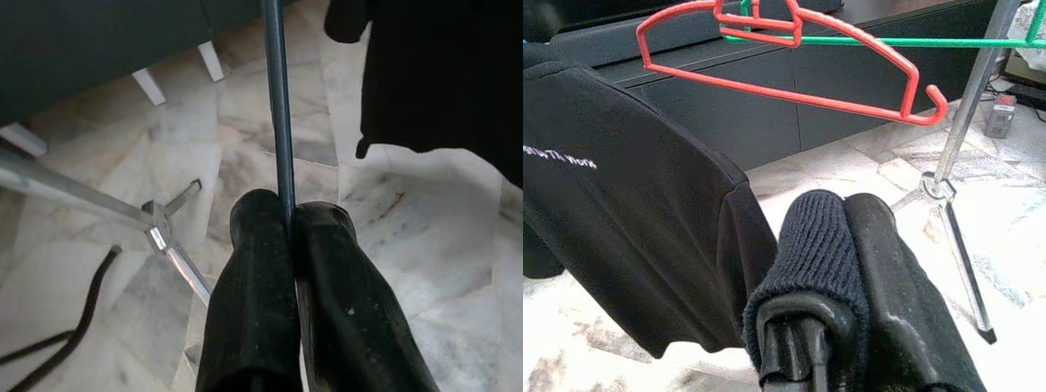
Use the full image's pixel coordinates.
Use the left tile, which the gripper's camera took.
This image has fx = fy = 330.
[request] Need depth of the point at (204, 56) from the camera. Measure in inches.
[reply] 34.1 in
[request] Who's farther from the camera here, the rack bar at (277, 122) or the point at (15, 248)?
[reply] the point at (15, 248)
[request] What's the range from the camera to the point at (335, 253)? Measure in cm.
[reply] 6.7 cm
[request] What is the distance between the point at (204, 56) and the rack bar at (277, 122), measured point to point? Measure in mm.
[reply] 870 mm
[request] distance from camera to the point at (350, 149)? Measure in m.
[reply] 0.816 m
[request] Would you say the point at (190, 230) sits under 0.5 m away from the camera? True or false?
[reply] false
